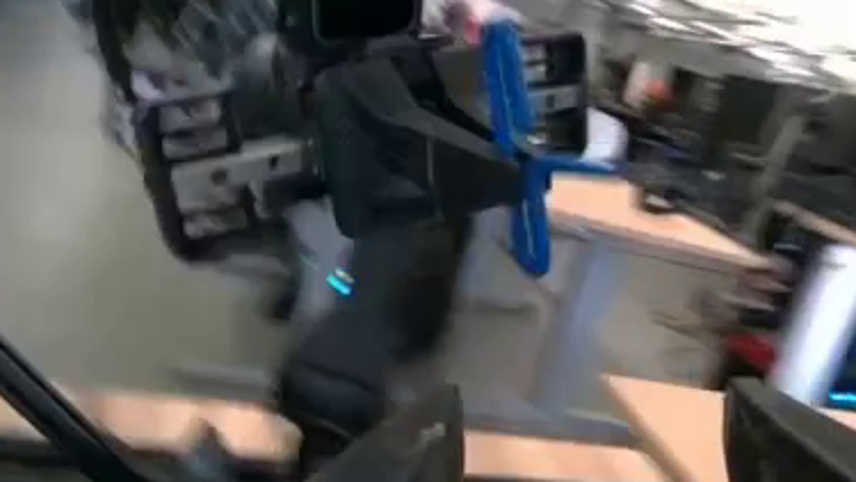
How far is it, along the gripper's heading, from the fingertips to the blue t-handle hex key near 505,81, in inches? 6.0 inches forward.
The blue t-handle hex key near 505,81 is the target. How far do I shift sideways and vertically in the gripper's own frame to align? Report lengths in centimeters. Move the gripper 1.4 centimeters to the left and 3.6 centimeters up.
